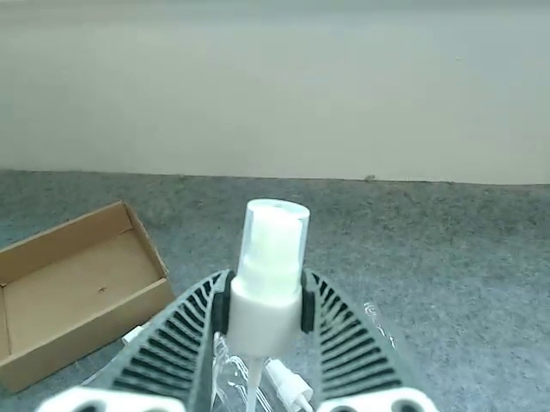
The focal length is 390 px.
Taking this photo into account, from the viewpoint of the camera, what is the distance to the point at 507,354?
1.036 ft

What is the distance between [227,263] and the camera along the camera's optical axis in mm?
418

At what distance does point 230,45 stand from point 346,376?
0.405 meters

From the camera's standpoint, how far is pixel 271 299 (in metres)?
0.115

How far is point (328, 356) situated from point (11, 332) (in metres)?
0.398

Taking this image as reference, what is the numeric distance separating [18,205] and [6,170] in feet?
0.377

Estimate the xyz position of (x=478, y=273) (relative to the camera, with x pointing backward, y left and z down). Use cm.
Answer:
(-38.0, -18.9, 6.5)

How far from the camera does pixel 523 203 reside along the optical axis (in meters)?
0.445

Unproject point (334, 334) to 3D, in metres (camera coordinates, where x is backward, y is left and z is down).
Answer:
(-0.098, -0.013, 0.032)

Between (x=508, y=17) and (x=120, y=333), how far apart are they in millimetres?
463

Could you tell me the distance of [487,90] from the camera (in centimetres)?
40.9

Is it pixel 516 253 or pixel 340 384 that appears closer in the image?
pixel 340 384

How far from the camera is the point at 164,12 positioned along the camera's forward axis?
0.411 metres

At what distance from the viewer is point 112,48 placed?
0.447 m

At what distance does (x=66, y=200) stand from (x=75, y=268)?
144mm

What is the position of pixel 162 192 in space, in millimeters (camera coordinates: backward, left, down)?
(-527, 166, -19)

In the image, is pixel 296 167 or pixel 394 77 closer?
pixel 394 77

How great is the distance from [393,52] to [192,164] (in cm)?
29.5

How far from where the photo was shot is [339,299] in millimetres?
112

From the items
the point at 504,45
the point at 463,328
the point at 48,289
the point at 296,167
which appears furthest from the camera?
the point at 296,167

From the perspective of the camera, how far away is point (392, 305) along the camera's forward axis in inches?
14.16

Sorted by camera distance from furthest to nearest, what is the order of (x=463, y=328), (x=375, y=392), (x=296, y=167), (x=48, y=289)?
(x=296, y=167), (x=48, y=289), (x=463, y=328), (x=375, y=392)

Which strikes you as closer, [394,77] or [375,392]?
[375,392]
